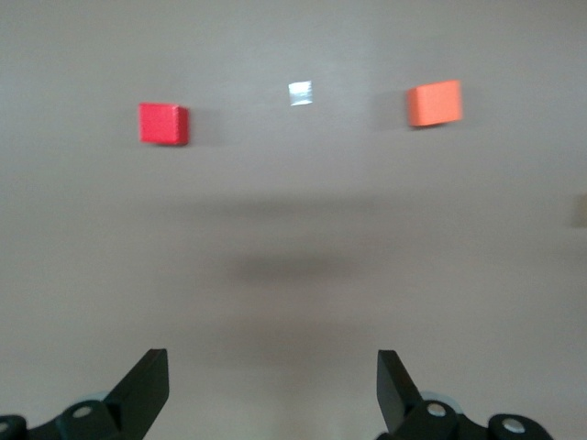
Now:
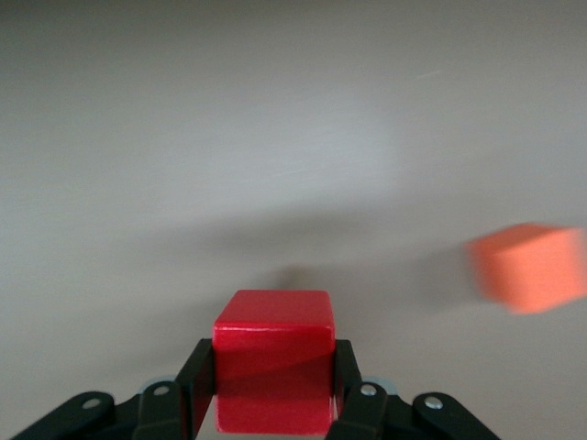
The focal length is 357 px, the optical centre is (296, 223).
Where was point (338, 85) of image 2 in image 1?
out of view
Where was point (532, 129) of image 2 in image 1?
[455, 24]
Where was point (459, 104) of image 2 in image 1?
out of view
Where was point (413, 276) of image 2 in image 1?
[366, 102]
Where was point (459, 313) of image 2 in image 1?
[388, 131]
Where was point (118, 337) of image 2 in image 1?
[188, 106]
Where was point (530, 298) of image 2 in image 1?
[423, 114]
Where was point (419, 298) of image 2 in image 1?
[367, 117]
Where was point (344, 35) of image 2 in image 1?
out of view
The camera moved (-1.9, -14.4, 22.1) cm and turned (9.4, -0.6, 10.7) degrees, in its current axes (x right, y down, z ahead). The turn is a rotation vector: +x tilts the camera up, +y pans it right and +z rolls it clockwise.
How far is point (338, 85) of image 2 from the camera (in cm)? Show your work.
Same point in image 1: out of view, so can't triangulate
Depth ≈ 27.4 cm
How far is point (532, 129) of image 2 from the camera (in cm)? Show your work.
Same point in image 1: (455, 24)
Lens distortion: small
With the camera's turn undone = (455, 24) rotated by (-9.4, 0.6, -10.7) degrees = (415, 70)
Parallax in x = 415 - 532 = -117 px
Pixels from centre = 415 - 296 = 119 px
Depth = (focal length · move right - pixels from centre · move ahead) / parallax = (357 · (-1.9) - 119 · 22.1) / (-117) = (-678.3 - 2629.9) / (-117) = -3308.2 / (-117) = 28.3 cm
